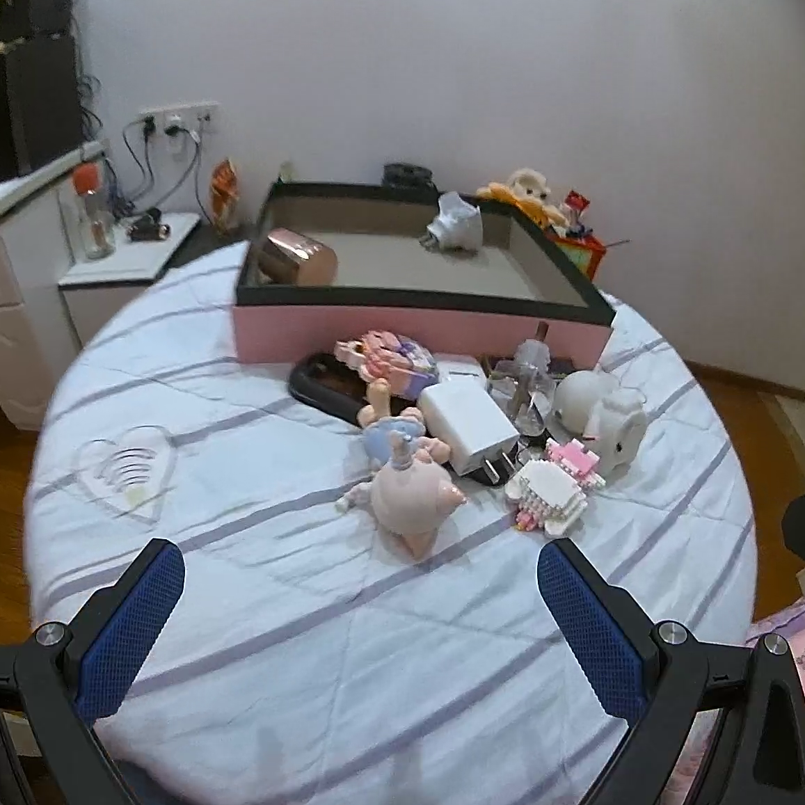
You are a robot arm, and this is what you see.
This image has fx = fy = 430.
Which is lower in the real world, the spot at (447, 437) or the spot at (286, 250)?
The spot at (447, 437) is lower.

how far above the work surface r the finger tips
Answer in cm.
I'd estimate 7.4 centimeters.

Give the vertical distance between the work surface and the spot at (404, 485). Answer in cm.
Its height is 3.3 centimeters.

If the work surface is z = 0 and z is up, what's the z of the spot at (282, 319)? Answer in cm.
It's 3.2 centimeters up.

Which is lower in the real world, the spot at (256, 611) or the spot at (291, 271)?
It's the spot at (256, 611).

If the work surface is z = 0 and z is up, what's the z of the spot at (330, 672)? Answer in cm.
It's 0.0 centimeters up.

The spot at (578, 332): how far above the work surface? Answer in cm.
Its height is 3.5 centimeters.

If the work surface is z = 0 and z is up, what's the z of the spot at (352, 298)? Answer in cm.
Its height is 4.8 centimeters.

